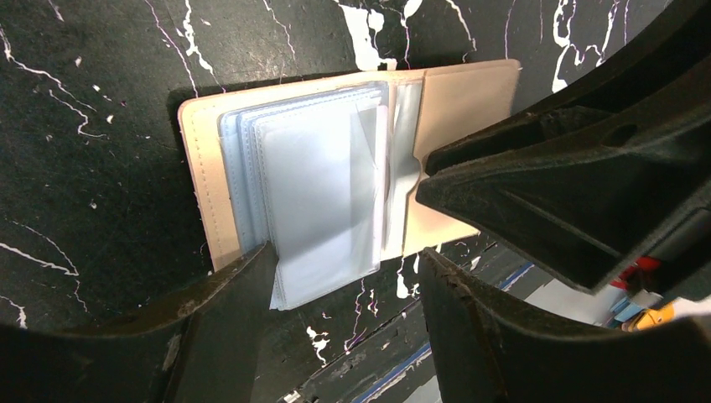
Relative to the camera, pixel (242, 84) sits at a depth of 0.125 meters.
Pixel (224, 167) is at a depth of 0.127 meters.
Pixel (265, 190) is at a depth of 0.136 meters.
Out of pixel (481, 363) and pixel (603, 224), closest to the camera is pixel (481, 363).
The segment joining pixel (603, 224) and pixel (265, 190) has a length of 0.124 meters.
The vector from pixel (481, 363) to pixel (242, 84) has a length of 0.111 meters.
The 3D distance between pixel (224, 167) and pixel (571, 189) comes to 0.124 meters.
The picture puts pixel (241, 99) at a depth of 0.123 meters.
